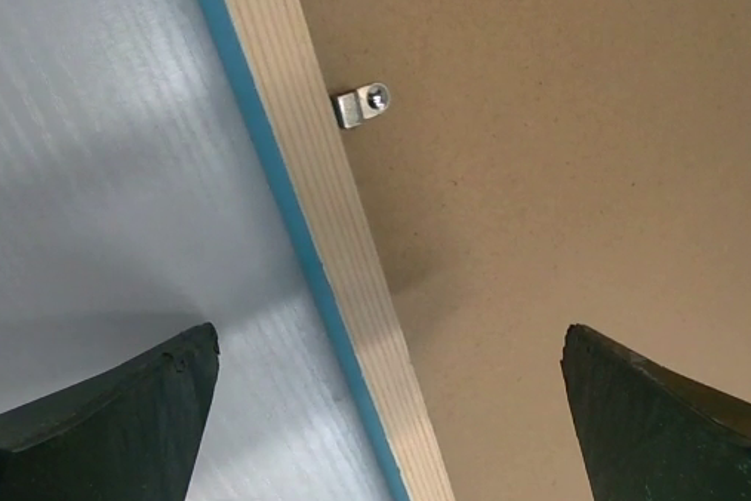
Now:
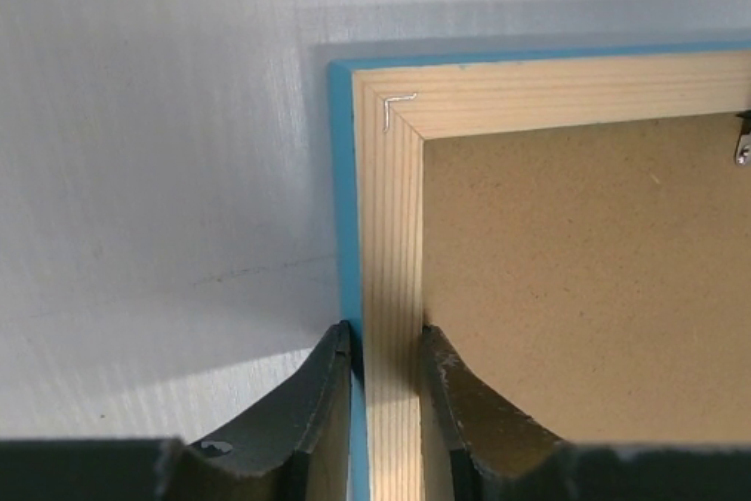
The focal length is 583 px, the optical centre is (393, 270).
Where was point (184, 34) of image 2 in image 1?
out of view
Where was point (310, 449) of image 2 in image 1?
on the gripper
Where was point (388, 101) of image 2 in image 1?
out of view
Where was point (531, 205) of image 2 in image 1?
out of view
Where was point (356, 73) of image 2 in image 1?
out of view
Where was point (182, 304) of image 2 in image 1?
out of view
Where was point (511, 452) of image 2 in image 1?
on the gripper
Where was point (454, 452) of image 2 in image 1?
on the gripper
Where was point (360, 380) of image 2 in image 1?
on the gripper
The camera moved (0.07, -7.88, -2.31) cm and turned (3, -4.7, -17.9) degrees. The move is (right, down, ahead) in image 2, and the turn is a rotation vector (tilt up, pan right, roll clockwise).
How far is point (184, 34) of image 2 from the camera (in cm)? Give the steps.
Match in image 1: out of view, so can't triangulate
Estimated depth ~ 11.6 cm
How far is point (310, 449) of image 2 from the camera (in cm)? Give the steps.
Match in image 1: it moves with the camera, so can't triangulate
Estimated depth ~ 7.2 cm
